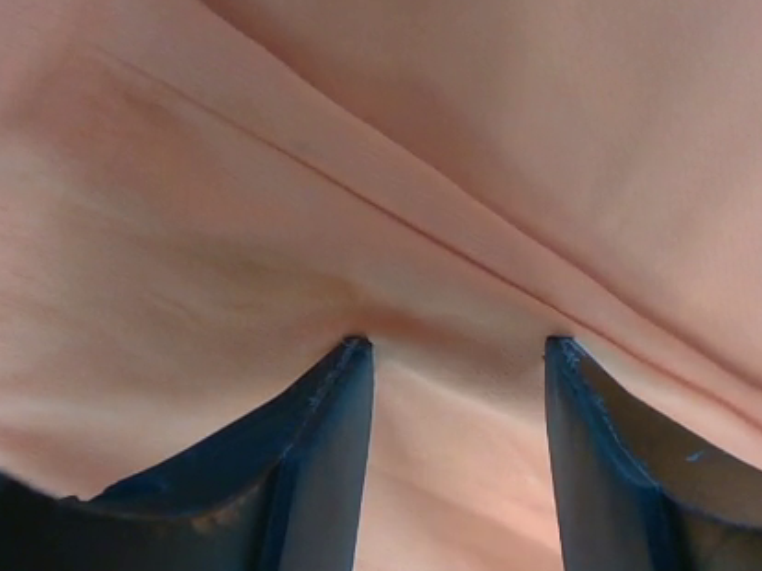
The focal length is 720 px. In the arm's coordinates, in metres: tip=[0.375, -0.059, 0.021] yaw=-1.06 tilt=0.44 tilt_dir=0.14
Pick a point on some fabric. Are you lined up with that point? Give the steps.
Fabric: pixel (669, 93)
Going straight down, the gripper lands at: (452, 342)
Offset right in the image: about 0.041 m
Offset up in the image: about 0.052 m
Image right, in the arm's axes = (cos(yaw), sin(yaw)) = (cos(-1.06), sin(-1.06)) = (0.489, -0.872)
Image up, in the arm's axes = (-sin(yaw), cos(yaw)) = (0.872, 0.489)
Move = offset right * image right + offset up * image up = 0.041 * (0.489, -0.872) + 0.052 * (0.872, 0.489) = (0.065, -0.010) m
Target = tip + move = (0.375, -0.059) + (0.065, -0.010) = (0.440, -0.069) m
Distance to move = sqrt(0.065^2 + (-0.010)^2) = 0.066 m
Lined up (within 0.02 m)? 0.066 >= 0.02, so no
